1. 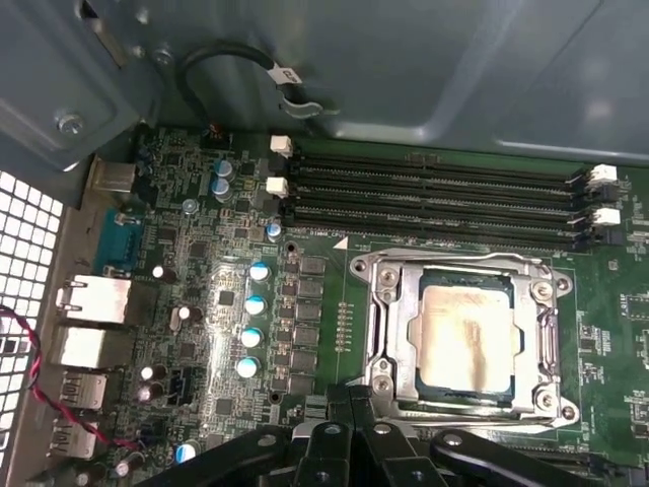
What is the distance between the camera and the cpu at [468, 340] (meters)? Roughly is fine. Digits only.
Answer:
0.17
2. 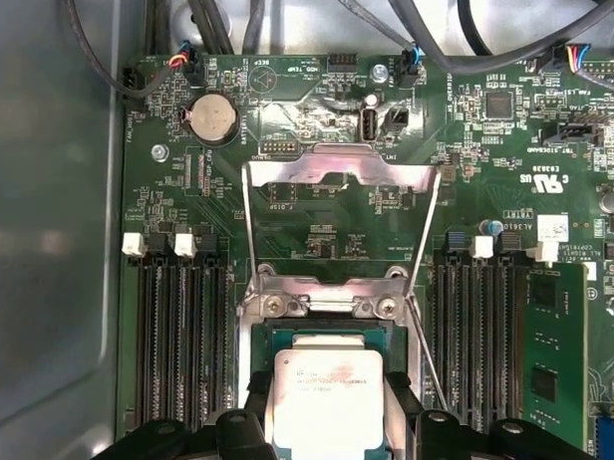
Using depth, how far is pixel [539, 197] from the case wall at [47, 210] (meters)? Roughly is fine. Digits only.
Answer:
0.19
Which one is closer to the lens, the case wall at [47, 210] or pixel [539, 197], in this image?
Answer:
case wall at [47, 210]
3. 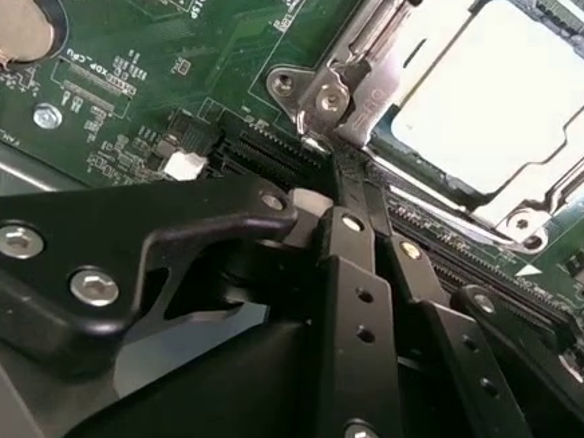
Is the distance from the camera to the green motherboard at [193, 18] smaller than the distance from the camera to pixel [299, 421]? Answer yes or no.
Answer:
no
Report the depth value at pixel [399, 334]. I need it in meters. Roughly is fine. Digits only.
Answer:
0.10
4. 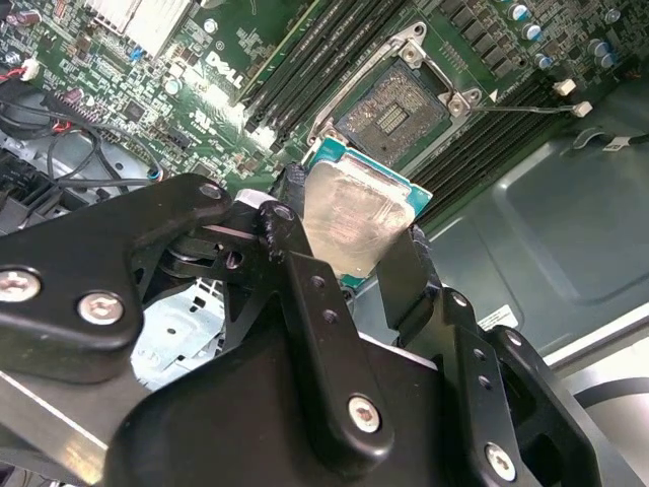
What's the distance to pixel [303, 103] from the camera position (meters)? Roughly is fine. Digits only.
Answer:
0.26
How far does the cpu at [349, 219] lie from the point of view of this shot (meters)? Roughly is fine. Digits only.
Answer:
0.15
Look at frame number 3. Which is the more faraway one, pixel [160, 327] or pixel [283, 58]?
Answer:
pixel [283, 58]
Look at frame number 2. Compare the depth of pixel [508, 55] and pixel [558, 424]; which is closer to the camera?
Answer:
pixel [558, 424]
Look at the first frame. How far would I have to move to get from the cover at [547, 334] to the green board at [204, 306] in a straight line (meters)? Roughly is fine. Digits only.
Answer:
0.15
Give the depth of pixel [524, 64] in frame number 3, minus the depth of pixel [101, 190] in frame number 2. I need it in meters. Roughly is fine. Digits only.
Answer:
-0.03
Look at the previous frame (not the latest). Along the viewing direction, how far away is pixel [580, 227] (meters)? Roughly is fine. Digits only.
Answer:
0.16
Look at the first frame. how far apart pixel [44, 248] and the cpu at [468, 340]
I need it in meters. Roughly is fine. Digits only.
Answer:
0.17
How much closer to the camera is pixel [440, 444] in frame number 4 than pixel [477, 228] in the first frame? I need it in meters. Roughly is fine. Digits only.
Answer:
0.12
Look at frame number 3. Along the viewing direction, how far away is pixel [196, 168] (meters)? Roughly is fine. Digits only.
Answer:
0.14
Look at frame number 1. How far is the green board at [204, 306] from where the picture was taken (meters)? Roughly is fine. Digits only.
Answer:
0.18
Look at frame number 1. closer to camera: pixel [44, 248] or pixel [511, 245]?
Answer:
pixel [44, 248]
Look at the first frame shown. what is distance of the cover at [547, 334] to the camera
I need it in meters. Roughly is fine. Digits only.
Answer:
0.17
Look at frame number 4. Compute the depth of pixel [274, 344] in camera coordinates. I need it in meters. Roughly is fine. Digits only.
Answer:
0.08
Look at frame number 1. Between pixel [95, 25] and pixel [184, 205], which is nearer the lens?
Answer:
pixel [95, 25]
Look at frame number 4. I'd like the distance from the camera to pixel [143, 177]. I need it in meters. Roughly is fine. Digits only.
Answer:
0.30
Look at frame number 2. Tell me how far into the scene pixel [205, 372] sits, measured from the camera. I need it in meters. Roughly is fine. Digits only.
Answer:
0.16
